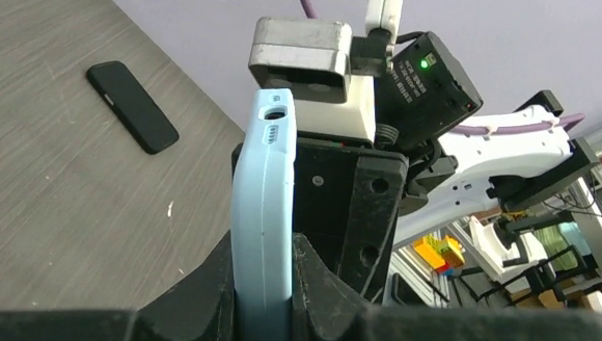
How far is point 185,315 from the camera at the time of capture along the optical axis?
0.242 feet

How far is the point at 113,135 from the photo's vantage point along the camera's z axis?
1.948ft

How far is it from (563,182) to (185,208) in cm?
46.4

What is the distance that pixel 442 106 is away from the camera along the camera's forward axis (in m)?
0.272

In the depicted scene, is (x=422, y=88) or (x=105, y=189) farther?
(x=105, y=189)

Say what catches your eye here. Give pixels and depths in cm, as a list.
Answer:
- case (264, 232): 8.7 cm

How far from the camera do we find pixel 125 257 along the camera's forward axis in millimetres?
508

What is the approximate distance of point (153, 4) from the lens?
2.516 feet

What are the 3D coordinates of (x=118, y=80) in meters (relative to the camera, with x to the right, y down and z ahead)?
(-0.267, -0.131, 0.639)

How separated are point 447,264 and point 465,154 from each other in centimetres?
89.9

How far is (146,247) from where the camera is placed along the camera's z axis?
53.9 centimetres

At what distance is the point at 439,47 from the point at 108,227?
415mm

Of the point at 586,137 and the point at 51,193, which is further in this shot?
the point at 586,137

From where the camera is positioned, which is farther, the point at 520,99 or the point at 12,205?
the point at 520,99

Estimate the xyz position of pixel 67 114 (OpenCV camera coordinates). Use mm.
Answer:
(-297, -71, 552)

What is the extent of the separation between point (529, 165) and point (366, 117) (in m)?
0.312

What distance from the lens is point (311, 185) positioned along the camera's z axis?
0.745ft

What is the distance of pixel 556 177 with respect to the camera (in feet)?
1.606
